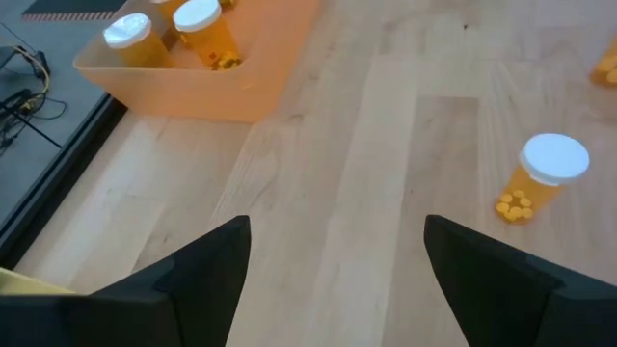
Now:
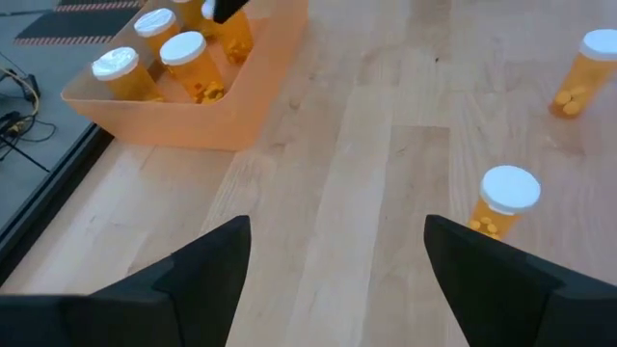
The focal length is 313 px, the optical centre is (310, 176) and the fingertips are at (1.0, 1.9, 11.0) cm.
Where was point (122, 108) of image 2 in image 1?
[136, 76]
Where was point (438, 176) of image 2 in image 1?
[466, 148]
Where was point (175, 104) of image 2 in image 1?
[192, 71]
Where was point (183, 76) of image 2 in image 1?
[197, 45]
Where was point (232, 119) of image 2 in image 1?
[248, 89]
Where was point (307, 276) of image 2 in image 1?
[327, 254]
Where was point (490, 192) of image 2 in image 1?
[533, 161]
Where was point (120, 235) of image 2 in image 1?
[138, 207]
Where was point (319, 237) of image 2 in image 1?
[341, 211]
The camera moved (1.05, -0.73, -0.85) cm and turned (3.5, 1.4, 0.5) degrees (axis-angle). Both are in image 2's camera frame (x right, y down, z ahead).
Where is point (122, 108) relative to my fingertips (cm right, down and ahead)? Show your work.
In image 1: (136, 76)
Lens distortion: small
Corrected for the turn = (136, 76) rotated by (-3.5, -1.4, -0.5) degrees = (128, 97)
Parallax in y = 97 - 108 = -11 px
Pixels from centre = 97 - 176 = -79 px
Depth = (focal length * move down - pixels from centre * move ahead) / parallax = (313 * (-0.73) - (-79) * (-0.85)) / (-11) = (-228.49 - 67.15) / (-11) = -295.64 / (-11) = 26.9 cm
Right of the camera ~ -16.4 cm
Down from the camera ~ -5.9 cm
Offset = (right, down, depth) - fingertips = (-16.4, -5.9, 26.9) - (1.0, 1.9, 11.0) = (-17.4, -7.8, 15.9) cm
Between the fingers? no
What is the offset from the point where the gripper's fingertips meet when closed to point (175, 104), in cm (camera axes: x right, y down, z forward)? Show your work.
In image 1: (192, 71)
Lens distortion: small
Corrected for the turn = (192, 71) rotated by (-3.5, -1.4, -0.5) degrees = (185, 92)
Parallax in y = 92 - 104 = -12 px
Pixels from centre = 92 - 176 = -84 px
Depth = (focal length * move down - pixels from centre * move ahead) / parallax = (313 * (-0.73) - (-84) * (-0.85)) / (-12) = (-228.49 - 71.4) / (-12) = -299.89 / (-12) = 25.0 cm
Right of the camera = (x - centre x) * depth / focal length = (175 - 310) * 25.0 / 313 = -10.8 cm
Down from the camera = (y - centre y) * depth / focal length = (104 - 176) * 25.0 / 313 = -5.8 cm
Offset = (right, down, depth) - fingertips = (-10.8, -5.8, 25.0) - (1.0, 1.9, 11.0) = (-11.8, -7.7, 14.0) cm
Between the fingers? no
